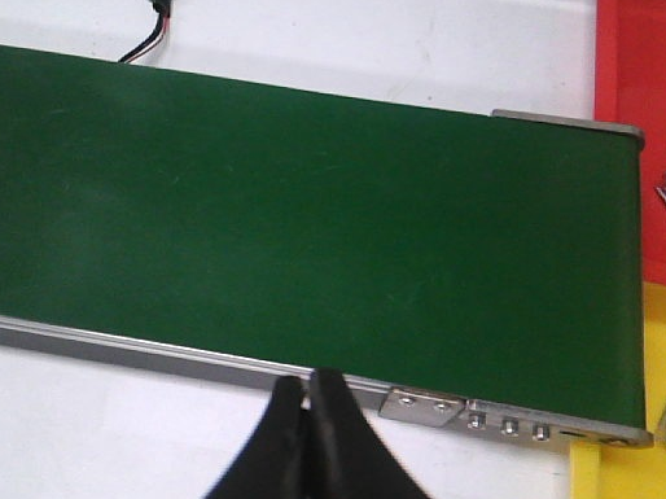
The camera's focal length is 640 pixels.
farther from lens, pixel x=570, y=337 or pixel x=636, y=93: Pixel x=636, y=93.
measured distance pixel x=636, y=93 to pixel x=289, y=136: 25.0 cm.
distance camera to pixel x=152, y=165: 32.1 cm.
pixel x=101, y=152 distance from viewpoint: 32.3 cm.
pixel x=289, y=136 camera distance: 33.1 cm.
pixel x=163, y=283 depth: 29.7 cm.
